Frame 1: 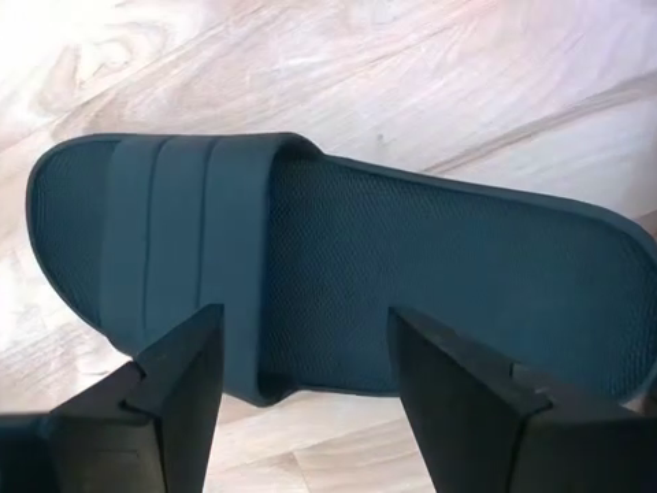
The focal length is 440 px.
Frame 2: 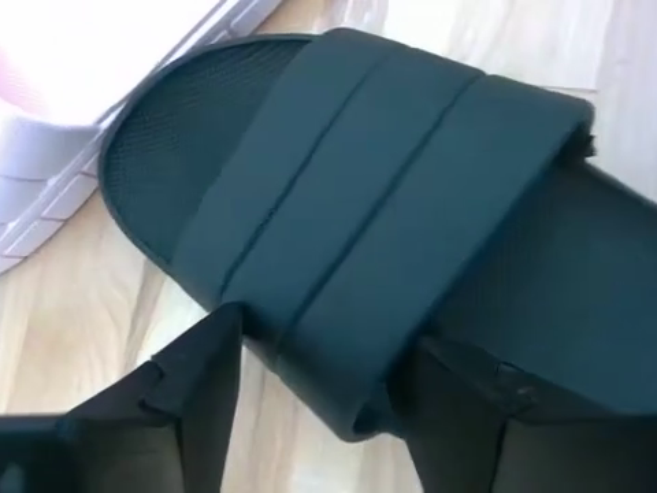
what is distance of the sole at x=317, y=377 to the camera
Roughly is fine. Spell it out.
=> Ninety-seven millimetres.
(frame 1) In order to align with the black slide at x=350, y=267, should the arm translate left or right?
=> Right.
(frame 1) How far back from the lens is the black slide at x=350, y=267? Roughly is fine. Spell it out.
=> One hundred seventy-five millimetres.
